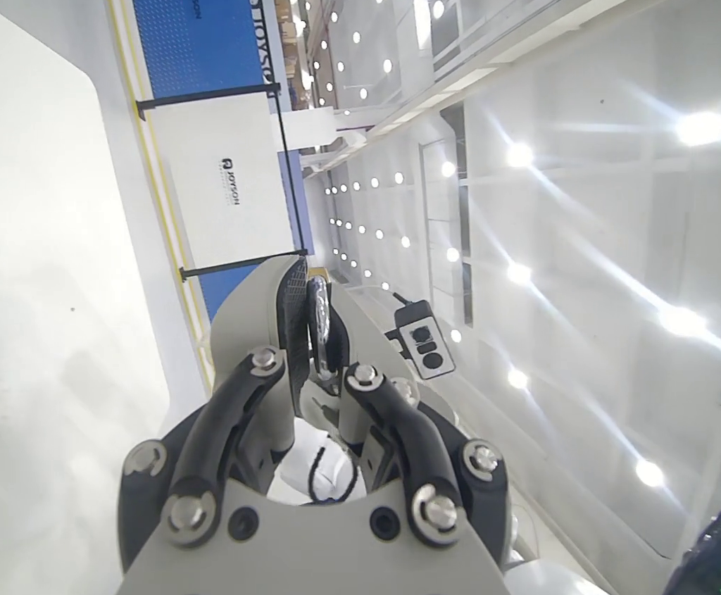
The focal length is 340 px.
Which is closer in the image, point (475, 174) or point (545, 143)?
point (545, 143)

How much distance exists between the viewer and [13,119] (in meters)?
0.29

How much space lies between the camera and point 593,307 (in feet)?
23.75

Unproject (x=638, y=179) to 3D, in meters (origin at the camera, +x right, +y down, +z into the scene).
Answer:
(4.830, -2.047, 6.034)

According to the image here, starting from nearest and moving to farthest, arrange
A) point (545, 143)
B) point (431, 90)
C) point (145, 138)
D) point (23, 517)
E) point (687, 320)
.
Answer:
point (23, 517) → point (145, 138) → point (687, 320) → point (545, 143) → point (431, 90)

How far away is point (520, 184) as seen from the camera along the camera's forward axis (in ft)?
26.18

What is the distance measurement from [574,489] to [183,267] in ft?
31.29

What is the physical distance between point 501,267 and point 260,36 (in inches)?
304.12

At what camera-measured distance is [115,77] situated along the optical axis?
207.7 centimetres

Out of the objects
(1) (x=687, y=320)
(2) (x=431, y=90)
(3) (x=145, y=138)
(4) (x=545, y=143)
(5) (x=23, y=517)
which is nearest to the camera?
(5) (x=23, y=517)

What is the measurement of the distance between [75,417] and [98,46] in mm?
2684

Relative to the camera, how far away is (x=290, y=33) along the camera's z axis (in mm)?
11104

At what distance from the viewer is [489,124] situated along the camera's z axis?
327.63 inches

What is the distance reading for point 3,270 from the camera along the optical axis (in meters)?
0.26

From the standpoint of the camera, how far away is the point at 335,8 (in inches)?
439.19

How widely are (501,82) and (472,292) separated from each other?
5151 mm

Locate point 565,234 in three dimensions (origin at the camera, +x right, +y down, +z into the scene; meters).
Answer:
(4.278, -1.329, 7.388)

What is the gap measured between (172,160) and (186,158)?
120 mm

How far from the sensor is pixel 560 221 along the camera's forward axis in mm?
7401

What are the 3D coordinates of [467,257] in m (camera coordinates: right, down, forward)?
(2.939, -1.106, 9.588)

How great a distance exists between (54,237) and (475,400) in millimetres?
10848

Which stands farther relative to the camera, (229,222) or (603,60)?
(603,60)

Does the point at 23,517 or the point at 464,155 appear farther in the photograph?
the point at 464,155
